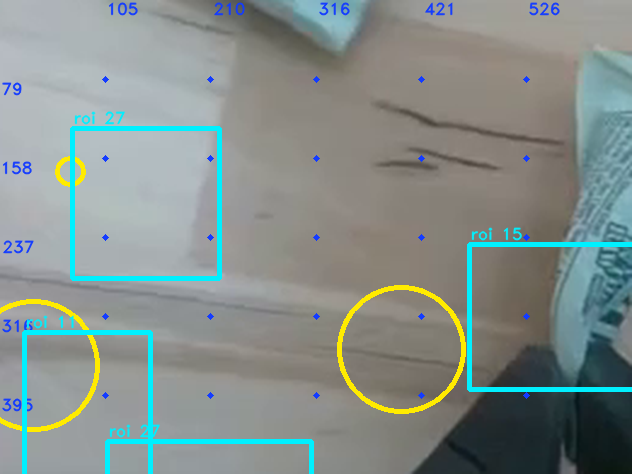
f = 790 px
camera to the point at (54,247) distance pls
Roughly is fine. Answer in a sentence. From the lens, the point at (54,247) is about 12 cm away.
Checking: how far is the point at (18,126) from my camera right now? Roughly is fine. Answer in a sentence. In camera coordinates, the point at (18,126) has a depth of 12 cm.
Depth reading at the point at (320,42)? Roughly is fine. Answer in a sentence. From the viewpoint of this photo, the point at (320,42) is 12 cm away.
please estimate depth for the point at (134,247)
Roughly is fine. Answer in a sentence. The point at (134,247) sits 12 cm from the camera.
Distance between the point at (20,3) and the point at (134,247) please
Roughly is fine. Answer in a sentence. Measured in 3D, the distance from the point at (20,3) to the point at (134,247) is 4 cm.
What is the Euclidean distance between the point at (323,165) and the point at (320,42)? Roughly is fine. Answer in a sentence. Measured in 3D, the distance from the point at (323,165) to the point at (320,42) is 2 cm.
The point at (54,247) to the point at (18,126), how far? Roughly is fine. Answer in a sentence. The point at (54,247) and the point at (18,126) sit about 2 cm from each other.
